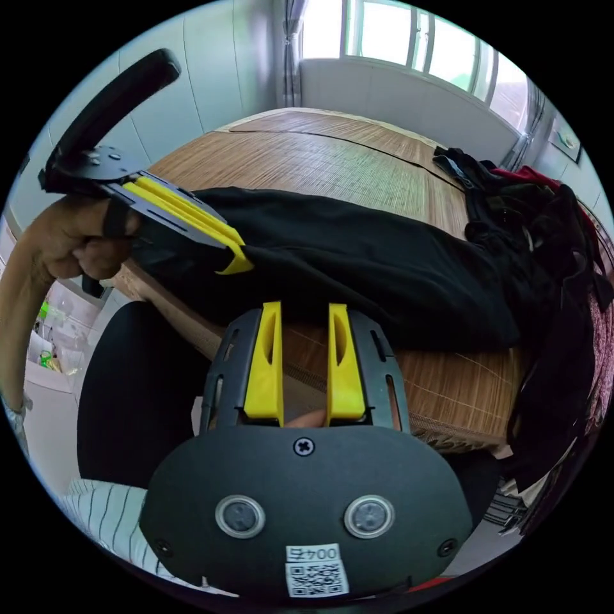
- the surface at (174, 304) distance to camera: 222mm
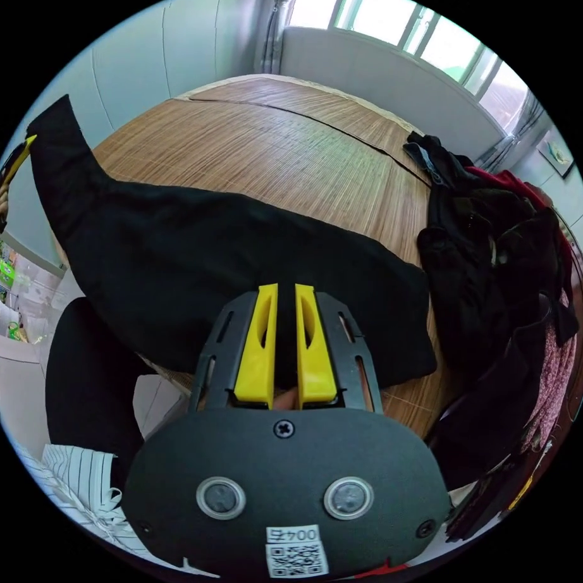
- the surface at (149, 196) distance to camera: 213mm
